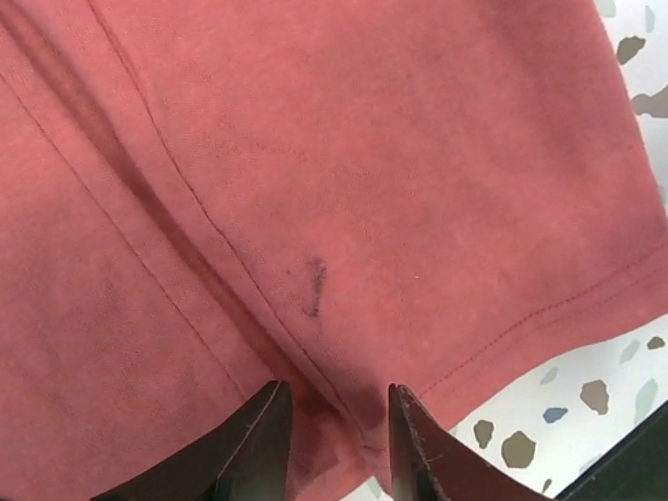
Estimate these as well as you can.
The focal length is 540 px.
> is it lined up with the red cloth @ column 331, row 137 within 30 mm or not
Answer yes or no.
No.
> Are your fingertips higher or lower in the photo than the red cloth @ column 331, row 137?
Lower.
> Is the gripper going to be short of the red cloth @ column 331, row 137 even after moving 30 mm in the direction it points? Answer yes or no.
Yes.
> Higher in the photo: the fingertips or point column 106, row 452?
The fingertips.
